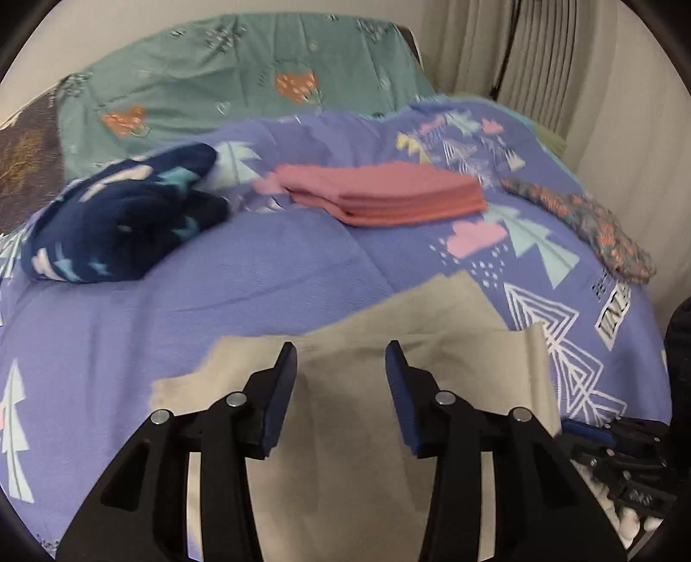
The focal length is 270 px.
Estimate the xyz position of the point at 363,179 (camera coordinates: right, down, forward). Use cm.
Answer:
(2.2, -10.8, 26.9)

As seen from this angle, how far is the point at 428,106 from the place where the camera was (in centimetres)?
64.0

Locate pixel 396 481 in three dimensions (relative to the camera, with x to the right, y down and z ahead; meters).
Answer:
(0.027, 0.099, 0.102)

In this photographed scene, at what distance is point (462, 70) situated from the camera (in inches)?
34.76

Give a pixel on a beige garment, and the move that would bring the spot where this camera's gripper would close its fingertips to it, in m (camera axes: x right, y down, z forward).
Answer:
[345, 389], offset (0.002, 0.023, 0.004)

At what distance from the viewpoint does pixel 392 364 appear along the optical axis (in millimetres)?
108

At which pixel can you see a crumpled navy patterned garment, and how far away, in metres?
(121, 220), 0.161 metres

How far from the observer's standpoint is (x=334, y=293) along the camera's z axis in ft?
0.617

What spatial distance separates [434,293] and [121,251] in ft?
0.847

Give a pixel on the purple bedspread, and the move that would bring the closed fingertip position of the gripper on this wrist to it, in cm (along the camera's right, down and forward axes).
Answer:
[258,281], offset (-6.2, -3.5, 6.3)

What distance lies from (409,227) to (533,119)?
1.035 m

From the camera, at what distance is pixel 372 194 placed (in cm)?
23.2

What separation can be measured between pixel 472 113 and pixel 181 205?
0.721 meters

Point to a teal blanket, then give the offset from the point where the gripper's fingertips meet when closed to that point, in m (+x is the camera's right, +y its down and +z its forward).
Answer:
[237,87], offset (-0.333, -0.653, 0.502)

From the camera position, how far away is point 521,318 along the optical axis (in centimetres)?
17.9

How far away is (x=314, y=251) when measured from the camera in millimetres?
218

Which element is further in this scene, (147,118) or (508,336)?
(147,118)

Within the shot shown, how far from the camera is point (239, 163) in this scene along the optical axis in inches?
15.46

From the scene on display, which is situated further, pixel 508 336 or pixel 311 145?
pixel 311 145

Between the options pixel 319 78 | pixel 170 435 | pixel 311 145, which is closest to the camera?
pixel 170 435

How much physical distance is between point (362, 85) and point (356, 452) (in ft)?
3.426
